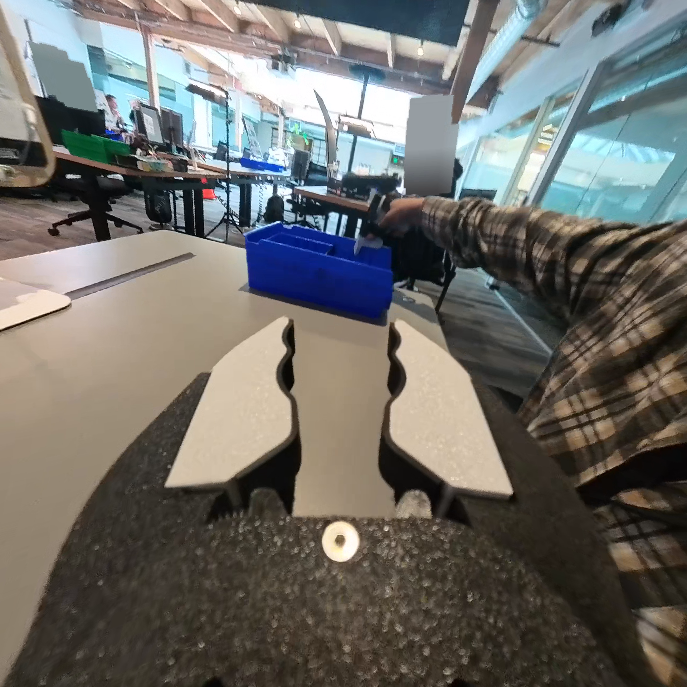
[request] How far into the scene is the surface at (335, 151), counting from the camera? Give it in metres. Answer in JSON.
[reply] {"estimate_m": 2.16}
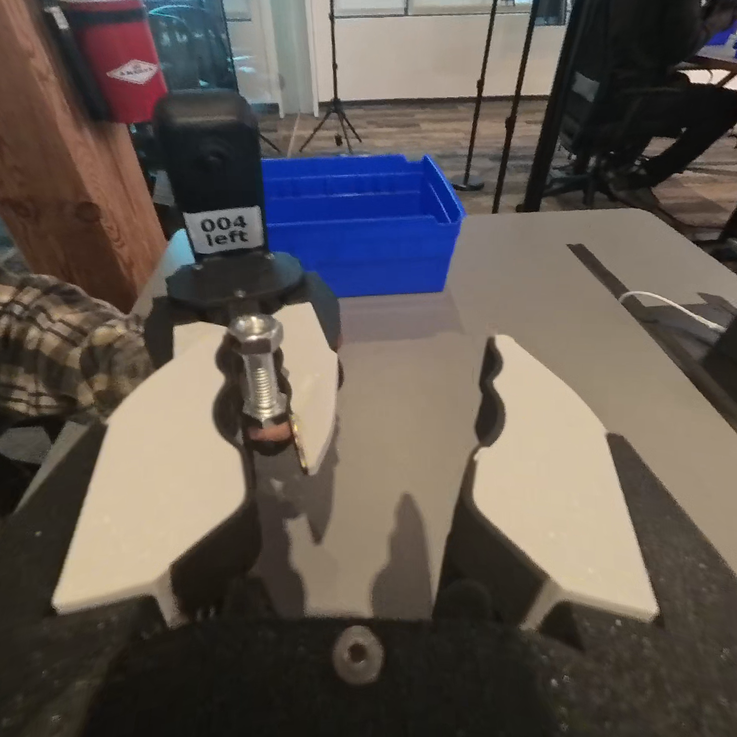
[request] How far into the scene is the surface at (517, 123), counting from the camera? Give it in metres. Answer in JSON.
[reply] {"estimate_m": 3.96}
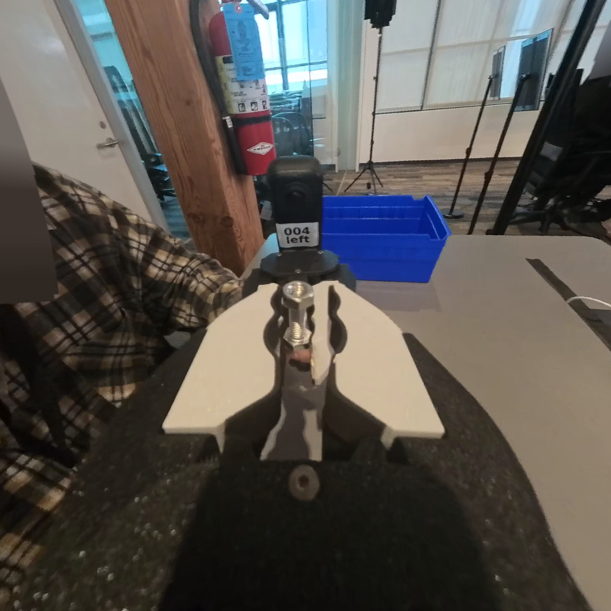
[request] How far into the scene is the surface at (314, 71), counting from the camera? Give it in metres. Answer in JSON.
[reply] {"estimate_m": 3.78}
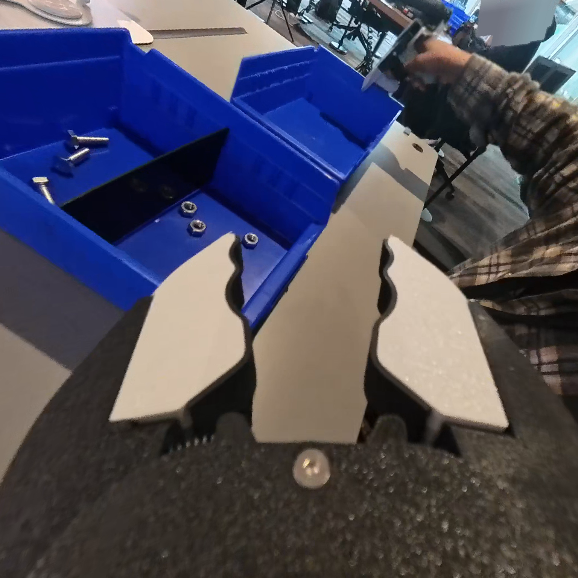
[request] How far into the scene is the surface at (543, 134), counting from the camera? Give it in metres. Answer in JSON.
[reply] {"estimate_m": 0.42}
